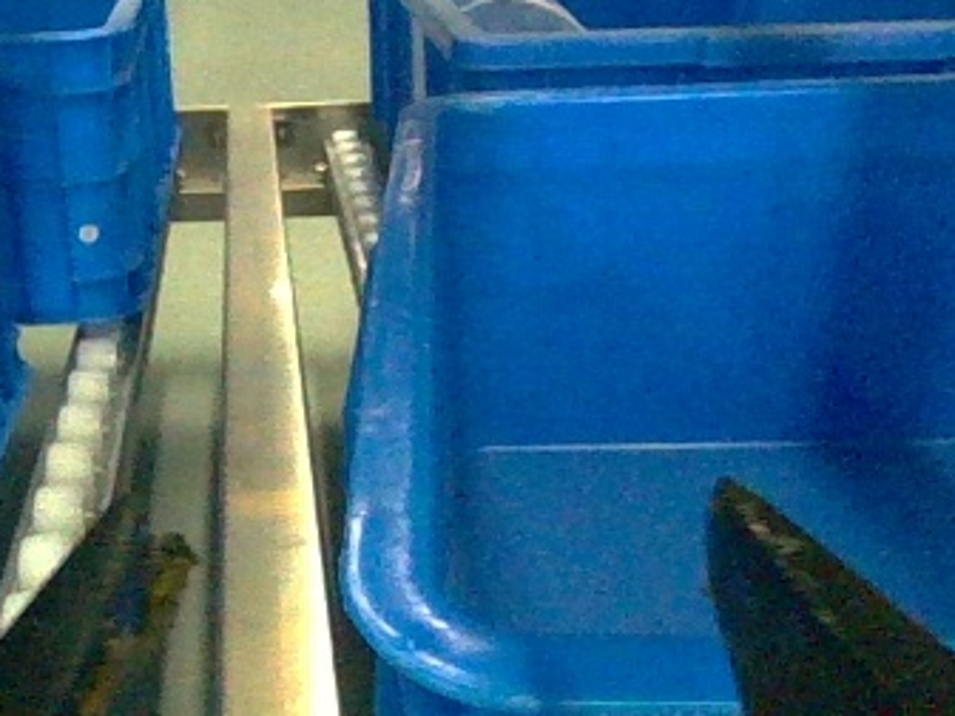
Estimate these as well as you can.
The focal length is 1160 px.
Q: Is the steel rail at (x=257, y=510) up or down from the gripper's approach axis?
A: down
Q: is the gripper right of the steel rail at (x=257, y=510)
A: yes
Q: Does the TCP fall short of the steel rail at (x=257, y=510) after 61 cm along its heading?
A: no
